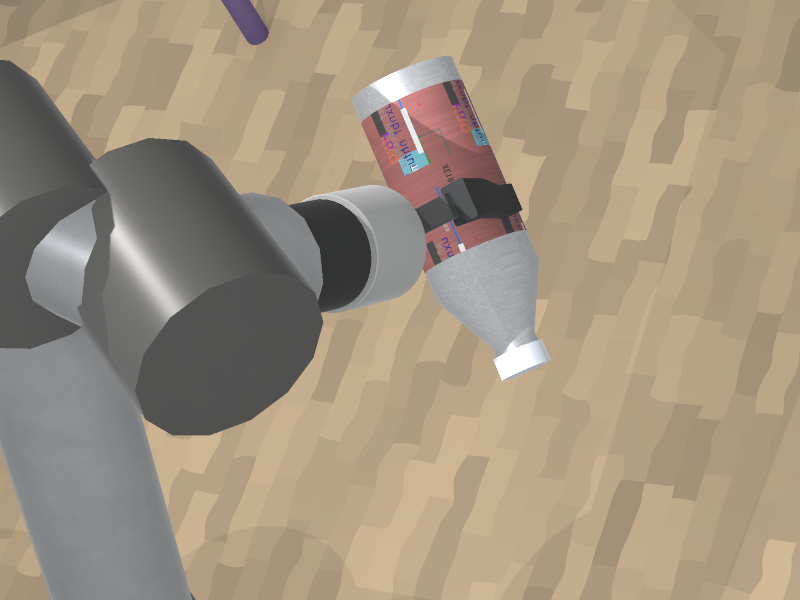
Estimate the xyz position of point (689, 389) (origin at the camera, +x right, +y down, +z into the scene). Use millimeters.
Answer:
(294, 91, 3203)

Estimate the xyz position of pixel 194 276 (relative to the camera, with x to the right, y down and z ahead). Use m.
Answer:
(-0.098, -0.011, 1.506)

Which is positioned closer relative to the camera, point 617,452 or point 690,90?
point 617,452

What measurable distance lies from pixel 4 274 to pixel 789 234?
181.0 cm

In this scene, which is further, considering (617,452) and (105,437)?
(617,452)

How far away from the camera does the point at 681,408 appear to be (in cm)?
319.4

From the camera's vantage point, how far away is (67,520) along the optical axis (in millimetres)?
1737

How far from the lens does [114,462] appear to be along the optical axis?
1716mm

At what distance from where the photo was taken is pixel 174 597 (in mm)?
1830

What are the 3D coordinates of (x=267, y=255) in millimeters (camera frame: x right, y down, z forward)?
(-64, -22, 1529)

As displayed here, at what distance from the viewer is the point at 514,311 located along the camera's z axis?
5.824 feet

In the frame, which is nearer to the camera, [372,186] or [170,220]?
[170,220]

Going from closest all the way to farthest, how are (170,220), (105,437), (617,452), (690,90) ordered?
(170,220), (105,437), (617,452), (690,90)

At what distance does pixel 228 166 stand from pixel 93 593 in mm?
1813

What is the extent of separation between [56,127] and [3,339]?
0.110 m

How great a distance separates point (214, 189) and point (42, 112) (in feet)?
0.332

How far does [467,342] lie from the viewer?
10.921ft

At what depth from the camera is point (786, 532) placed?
3.077m

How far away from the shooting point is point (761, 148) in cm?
333.2

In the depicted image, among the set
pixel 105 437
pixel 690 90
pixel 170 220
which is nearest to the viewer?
pixel 170 220

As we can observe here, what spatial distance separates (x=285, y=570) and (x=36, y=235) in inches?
68.30

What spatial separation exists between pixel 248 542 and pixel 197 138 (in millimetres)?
549

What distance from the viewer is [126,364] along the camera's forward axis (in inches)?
59.92
